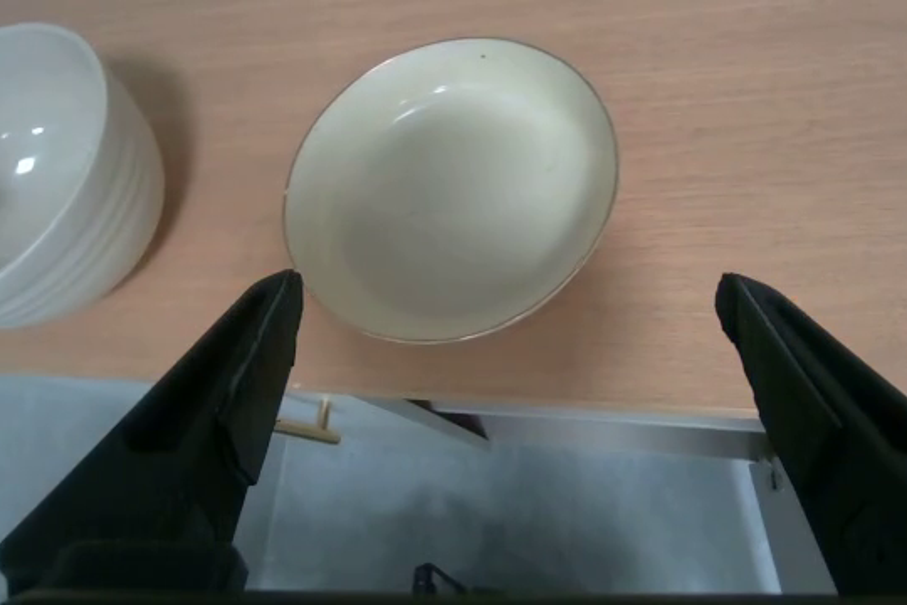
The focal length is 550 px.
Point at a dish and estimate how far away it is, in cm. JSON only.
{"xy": [450, 185], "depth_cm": 25.3}
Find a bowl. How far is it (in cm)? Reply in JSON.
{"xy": [31, 170], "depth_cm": 31.3}
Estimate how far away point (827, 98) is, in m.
0.21
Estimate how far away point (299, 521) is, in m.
1.03
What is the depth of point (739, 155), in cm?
21.7
